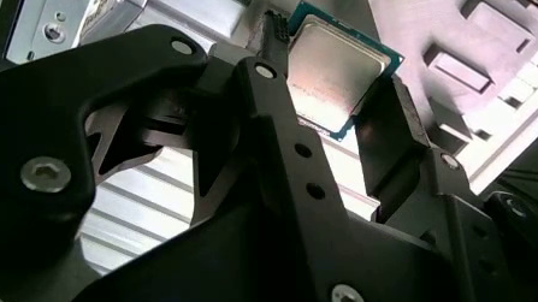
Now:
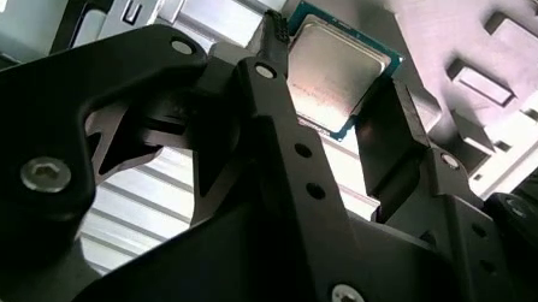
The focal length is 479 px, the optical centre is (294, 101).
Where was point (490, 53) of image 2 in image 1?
[466, 38]
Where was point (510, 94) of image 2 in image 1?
[488, 80]
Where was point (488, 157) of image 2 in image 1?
[465, 144]
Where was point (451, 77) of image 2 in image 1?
[428, 63]
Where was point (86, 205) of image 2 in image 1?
on the gripper
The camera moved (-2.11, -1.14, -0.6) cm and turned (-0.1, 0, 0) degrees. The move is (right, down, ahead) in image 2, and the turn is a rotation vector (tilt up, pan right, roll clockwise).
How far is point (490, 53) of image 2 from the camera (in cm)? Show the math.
Same point in image 1: (466, 38)
Lens distortion: small
With the camera's turn undone = (466, 38) rotated by (0.1, 0, 0) degrees = (466, 37)
Parallax in x = 466 - 490 = -24 px
Pixels from centre = 466 - 294 = 172 px
Depth = (focal length * move right - pixels from centre * move ahead) / parallax = (479 * (-2.11) - 172 * (-0.6)) / (-24) = (-1010.69 - (-103.2)) / (-24) = -907.49 / (-24) = 37.8 cm
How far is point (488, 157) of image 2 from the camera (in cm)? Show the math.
Same point in image 1: (465, 144)
Lens distortion: small
With the camera's turn undone = (465, 144) rotated by (0.1, 0, 0) degrees = (465, 143)
Parallax in x = 465 - 488 = -23 px
Pixels from centre = 465 - 294 = 171 px
Depth = (focal length * move right - pixels from centre * move ahead) / parallax = (479 * (-2.11) - 171 * (-0.6)) / (-23) = (-1010.69 - (-102.6)) / (-23) = -908.09 / (-23) = 39.5 cm
